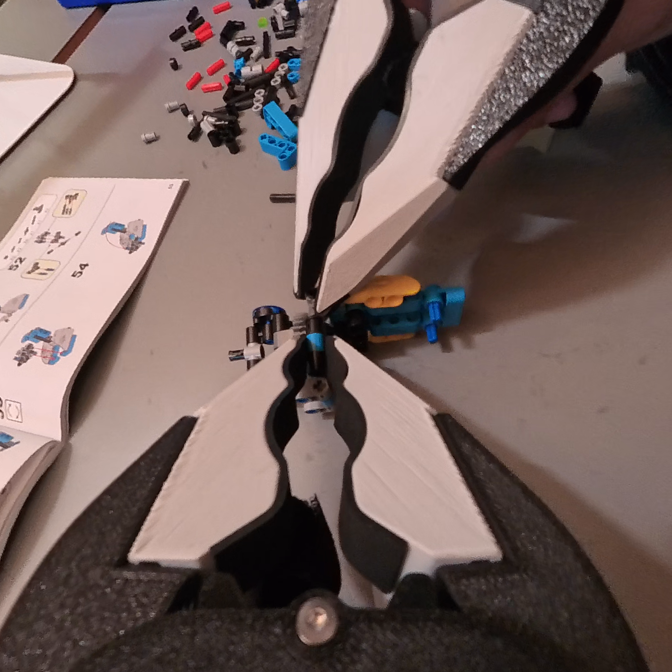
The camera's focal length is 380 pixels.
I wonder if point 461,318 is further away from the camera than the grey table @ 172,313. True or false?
False.

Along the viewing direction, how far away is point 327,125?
It's roughly 5.4 inches from the lens.

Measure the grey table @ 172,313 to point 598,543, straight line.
The distance is about 8.8 inches.

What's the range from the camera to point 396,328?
It's about 6.7 inches away.

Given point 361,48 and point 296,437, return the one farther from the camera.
point 296,437

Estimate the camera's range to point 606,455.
I'd estimate 5.8 inches.

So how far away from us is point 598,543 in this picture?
I'd estimate 5.3 inches.

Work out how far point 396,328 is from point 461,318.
About 1.4 inches, straight-line.

